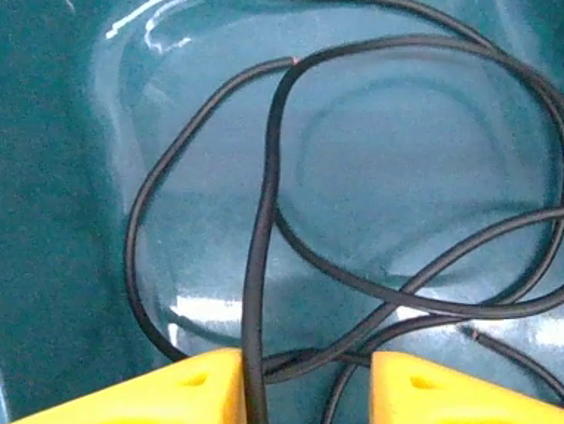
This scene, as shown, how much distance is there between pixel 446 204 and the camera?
171mm

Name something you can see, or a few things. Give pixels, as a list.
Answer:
- black cables (263, 251)

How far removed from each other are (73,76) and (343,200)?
0.285 feet

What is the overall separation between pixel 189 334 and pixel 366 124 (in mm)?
81

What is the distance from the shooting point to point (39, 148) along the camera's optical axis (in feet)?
0.48

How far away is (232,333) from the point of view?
171 millimetres

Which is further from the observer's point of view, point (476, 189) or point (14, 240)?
point (476, 189)

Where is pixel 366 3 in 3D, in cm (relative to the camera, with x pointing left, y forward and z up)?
(-2.6, 17.6, 6.5)

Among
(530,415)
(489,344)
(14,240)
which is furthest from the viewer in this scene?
(489,344)

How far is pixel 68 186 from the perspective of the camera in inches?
6.09

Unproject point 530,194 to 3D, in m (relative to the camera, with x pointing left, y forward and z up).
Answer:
(-0.074, 0.169, 0.005)

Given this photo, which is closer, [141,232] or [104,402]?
[104,402]

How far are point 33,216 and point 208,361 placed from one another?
0.232 ft

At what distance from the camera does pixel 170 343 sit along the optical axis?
16.7cm

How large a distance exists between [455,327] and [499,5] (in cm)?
9.8

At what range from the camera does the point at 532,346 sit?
6.50 inches

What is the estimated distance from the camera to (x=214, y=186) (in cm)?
17.6

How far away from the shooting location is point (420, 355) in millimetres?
167
